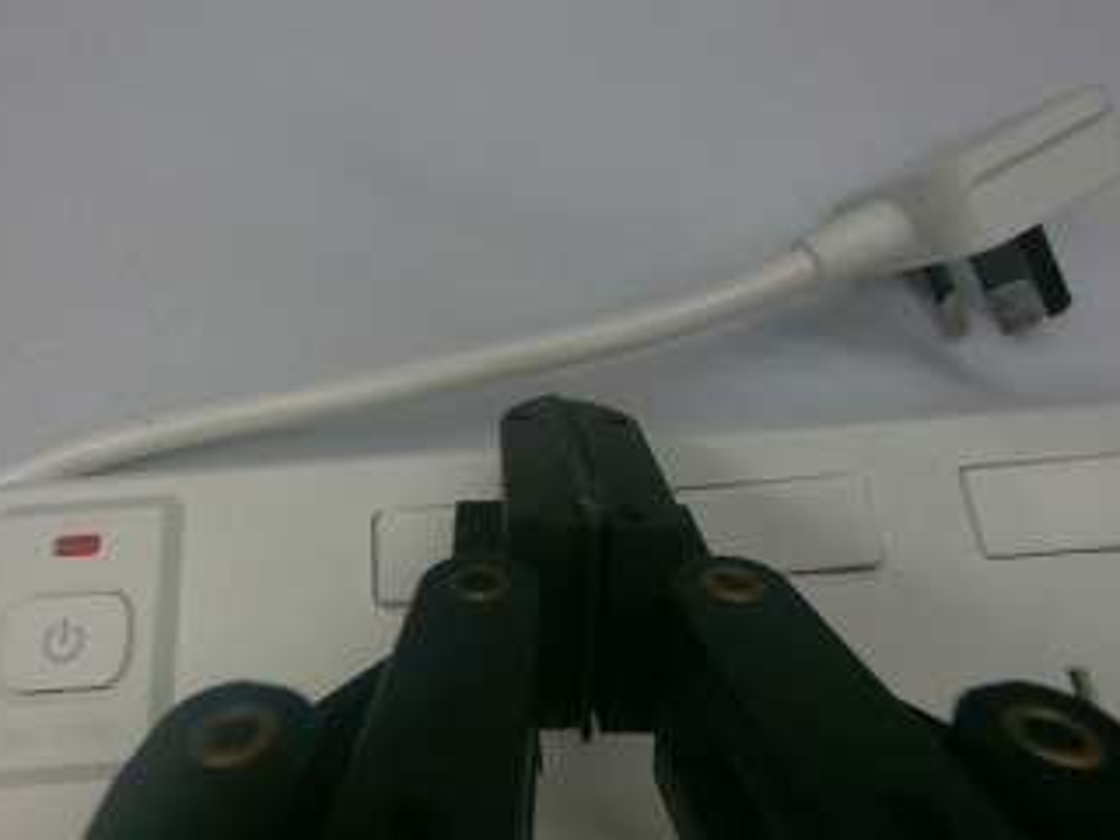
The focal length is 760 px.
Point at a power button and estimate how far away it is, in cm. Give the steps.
Pixel: (68, 635)
Edge pixels: (5, 642), (127, 642)
Size in pixels = 127 - 5 = 122 px
Actual size ≈ 1.8 cm
Depth = focal length · actual size / size in pixels = 760 · 1.8 / 122 = 11.2 cm
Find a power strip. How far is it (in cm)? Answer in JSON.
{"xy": [1006, 544], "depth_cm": 10.8}
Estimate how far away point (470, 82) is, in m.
0.172
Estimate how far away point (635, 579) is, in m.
0.072
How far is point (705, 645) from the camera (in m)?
0.061
